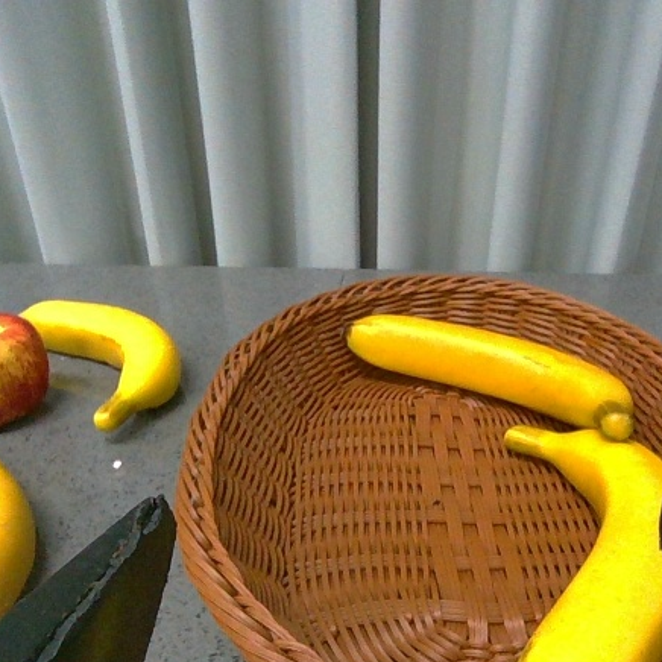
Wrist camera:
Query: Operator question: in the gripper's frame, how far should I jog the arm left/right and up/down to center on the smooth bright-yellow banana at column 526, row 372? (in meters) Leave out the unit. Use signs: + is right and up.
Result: (+0.097, -0.113)
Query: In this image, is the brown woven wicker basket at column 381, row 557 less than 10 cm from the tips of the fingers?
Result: nope
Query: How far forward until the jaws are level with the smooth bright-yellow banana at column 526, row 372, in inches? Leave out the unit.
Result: 9.4
